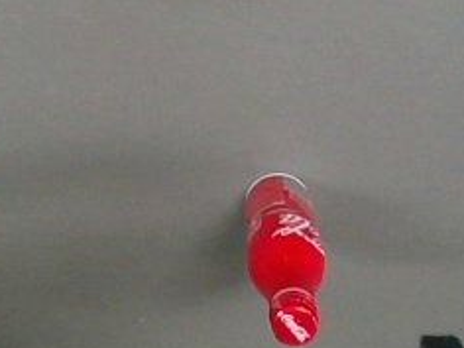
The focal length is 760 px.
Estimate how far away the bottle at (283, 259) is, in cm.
49.7
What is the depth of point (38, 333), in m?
0.639
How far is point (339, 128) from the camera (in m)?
0.603
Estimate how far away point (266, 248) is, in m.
0.497
